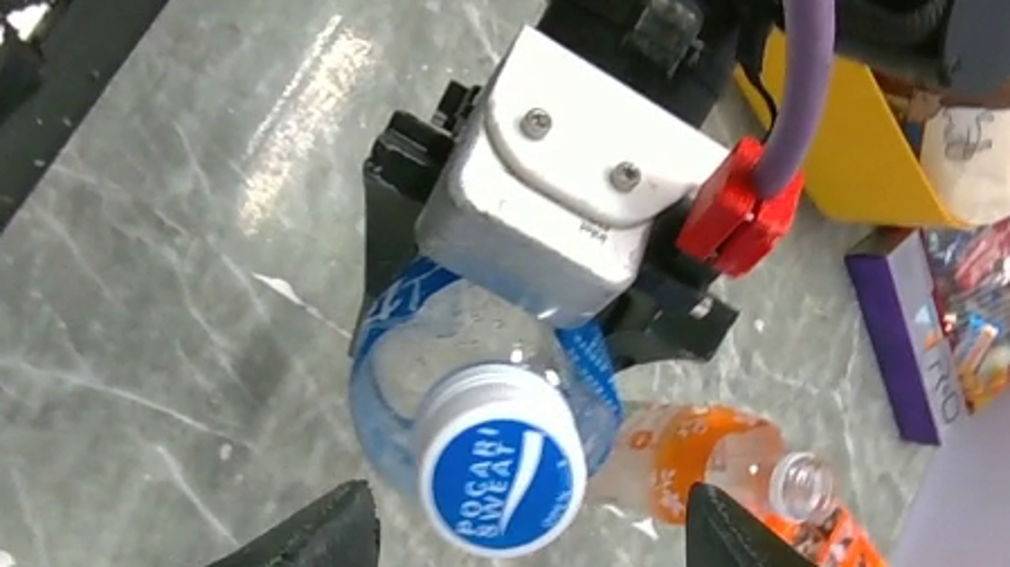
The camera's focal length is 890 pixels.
[request] In this frame rotated by 180 degrees, is the blue label seen at 505,484 to the right or left of the orange bottle seen at 673,446?
[reply] right
[request] Which way would you flick the orange bottle seen at 673,446, left or right from the camera's view, to shrink its gap to the blue-labelled bottle seen at 484,406?
[reply] left
[request] If a fog effect that thickens with distance were added to this image, which of the orange bottle seen at 673,446 or the blue-labelled bottle seen at 484,406 would stay more clearly visible?
[reply] the blue-labelled bottle
[request] If a lamp at the camera lit two equally pale objects, which would get less light, the orange bottle seen at 673,446 or the blue label seen at 505,484?
[reply] the orange bottle
